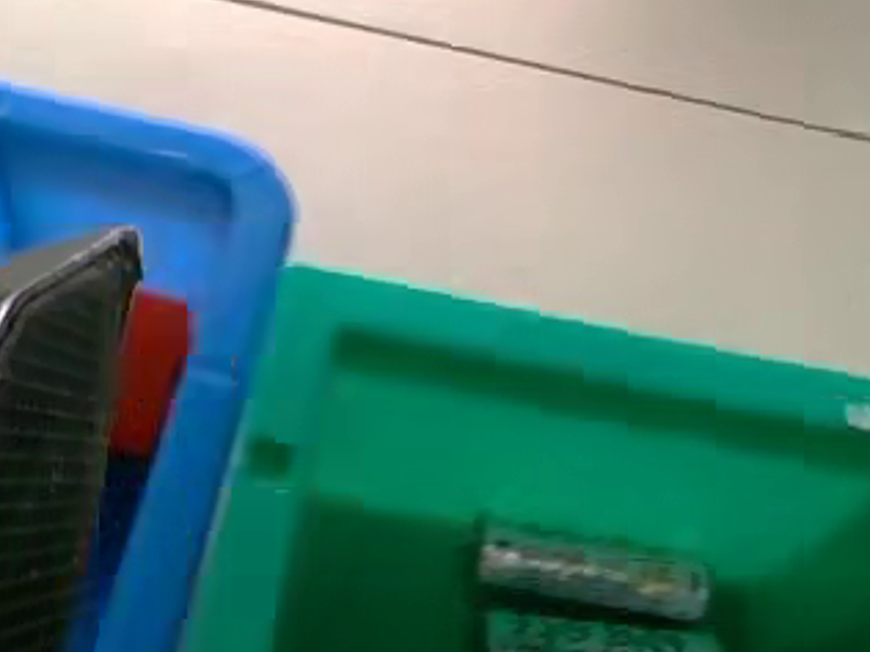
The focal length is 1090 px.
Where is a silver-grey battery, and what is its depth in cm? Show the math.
Position in the image: (623, 579)
Edge pixels: (479, 553), (709, 596)
Span in the image = sqrt((709 - 479)^2 + (596 - 553)^2) = 234 px
Actual span: about 4.6 cm
Distance = focal length * actual span / span in the image = 1090 * 4.6 / 234 = 21.4 cm
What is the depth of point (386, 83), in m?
0.303
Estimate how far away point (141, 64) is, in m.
0.293
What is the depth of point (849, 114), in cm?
32.0
